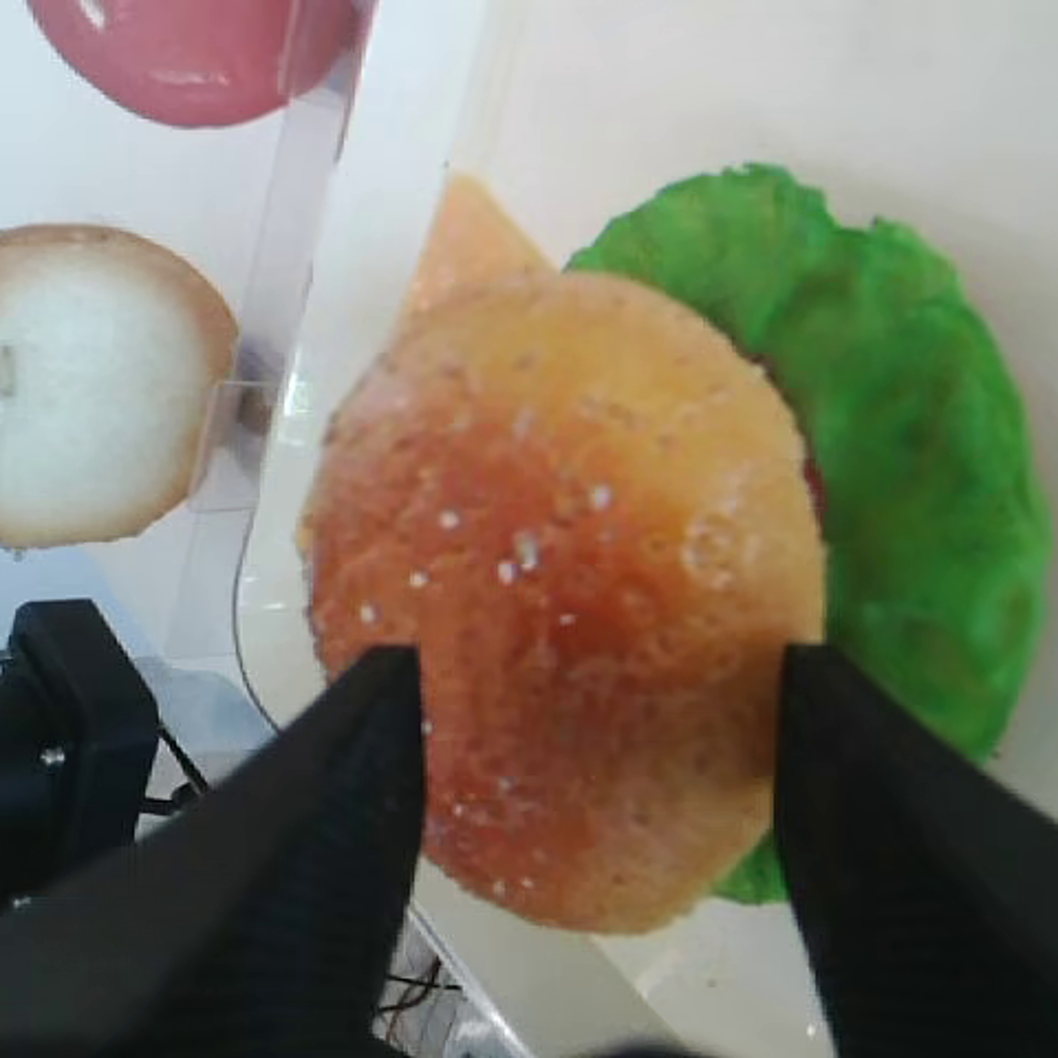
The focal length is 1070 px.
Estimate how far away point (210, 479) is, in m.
0.34
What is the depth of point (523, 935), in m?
0.24
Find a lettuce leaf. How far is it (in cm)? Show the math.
Position in the image: (856, 318)
Edge pixels: (699, 177), (1030, 653)
Apparent span = √((1030 − 699)² + (653 − 177)²) = 580 px
Actual span ≈ 9.3 cm
Distance from the camera = focal length × actual span / apparent span = 1070 × 9.3 / 580 = 17.2 cm
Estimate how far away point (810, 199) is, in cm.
16.8
